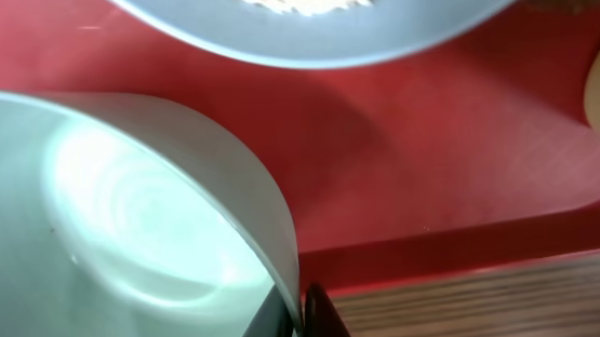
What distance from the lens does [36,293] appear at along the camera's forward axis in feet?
0.40

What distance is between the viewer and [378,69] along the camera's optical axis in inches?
4.70

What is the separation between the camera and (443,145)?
5.31 inches

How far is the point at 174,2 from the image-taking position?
104 millimetres

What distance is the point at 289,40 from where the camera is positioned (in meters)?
0.11

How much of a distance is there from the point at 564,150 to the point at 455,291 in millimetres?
83

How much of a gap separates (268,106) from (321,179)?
36 millimetres

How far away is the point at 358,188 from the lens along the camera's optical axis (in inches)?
5.59

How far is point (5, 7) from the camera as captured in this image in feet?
0.34

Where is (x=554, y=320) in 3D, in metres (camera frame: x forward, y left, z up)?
(0.192, -0.143, -0.085)

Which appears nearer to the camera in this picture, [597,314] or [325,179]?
[325,179]

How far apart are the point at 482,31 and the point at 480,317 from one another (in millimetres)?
150

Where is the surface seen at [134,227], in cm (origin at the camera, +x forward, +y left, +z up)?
(13.5, 6.4, -2.3)

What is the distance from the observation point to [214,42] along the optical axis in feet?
0.35

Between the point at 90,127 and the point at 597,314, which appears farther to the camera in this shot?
the point at 597,314

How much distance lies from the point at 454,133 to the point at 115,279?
0.14m

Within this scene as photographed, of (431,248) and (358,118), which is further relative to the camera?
(431,248)

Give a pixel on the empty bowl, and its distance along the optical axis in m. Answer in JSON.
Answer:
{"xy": [128, 225], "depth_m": 0.134}
